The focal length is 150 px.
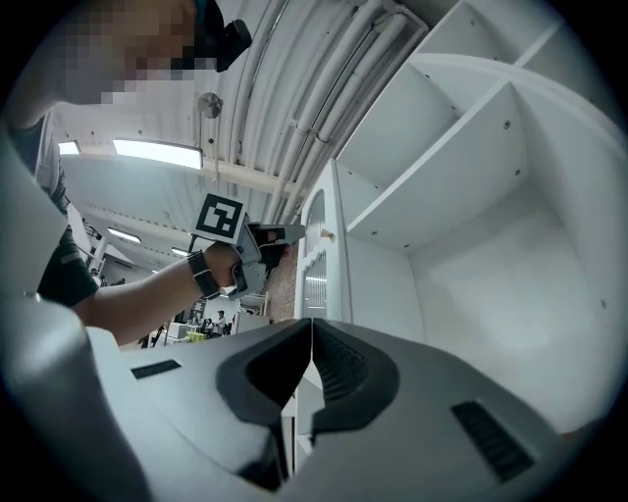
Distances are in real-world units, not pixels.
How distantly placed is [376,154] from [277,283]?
2.372 metres

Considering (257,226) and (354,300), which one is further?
(354,300)

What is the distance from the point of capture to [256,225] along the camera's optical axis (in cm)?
21.7

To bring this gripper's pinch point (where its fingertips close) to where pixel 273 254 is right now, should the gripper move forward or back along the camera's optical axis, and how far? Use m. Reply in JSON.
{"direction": "forward", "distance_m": 0.164}

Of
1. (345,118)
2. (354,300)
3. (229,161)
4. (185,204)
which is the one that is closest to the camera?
(354,300)

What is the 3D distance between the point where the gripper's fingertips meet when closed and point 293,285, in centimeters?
156.6

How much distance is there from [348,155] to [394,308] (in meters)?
0.480

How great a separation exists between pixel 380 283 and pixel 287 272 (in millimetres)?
1837

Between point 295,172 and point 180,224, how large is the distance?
8.491 ft

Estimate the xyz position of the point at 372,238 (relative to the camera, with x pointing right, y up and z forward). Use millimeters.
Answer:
(135, 23, 334)

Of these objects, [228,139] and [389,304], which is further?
[228,139]

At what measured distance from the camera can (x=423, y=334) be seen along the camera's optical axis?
0.954 feet

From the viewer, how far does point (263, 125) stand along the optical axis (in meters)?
1.086

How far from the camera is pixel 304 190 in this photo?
4.437ft

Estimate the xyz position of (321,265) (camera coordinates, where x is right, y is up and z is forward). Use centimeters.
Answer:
(1.7, -4.5, 39.2)

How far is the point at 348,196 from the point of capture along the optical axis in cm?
40.0

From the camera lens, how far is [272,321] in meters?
2.209

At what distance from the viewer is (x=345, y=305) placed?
25.0cm

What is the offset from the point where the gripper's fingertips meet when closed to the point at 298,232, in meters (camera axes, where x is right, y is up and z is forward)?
(-0.022, 0.081, 0.155)

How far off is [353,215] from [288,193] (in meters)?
1.330

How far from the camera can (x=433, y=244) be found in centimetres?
33.5

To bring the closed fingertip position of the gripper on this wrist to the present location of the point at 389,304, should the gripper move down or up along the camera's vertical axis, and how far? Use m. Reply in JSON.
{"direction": "down", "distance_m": 0.067}

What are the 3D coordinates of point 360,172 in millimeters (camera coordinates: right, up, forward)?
(168, 281, 496)

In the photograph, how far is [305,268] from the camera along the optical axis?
1.599 ft

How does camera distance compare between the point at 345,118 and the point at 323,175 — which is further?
the point at 345,118

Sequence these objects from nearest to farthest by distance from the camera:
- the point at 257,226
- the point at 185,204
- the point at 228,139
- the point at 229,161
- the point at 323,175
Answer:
the point at 257,226, the point at 323,175, the point at 228,139, the point at 229,161, the point at 185,204

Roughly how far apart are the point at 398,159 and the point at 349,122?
0.674 metres
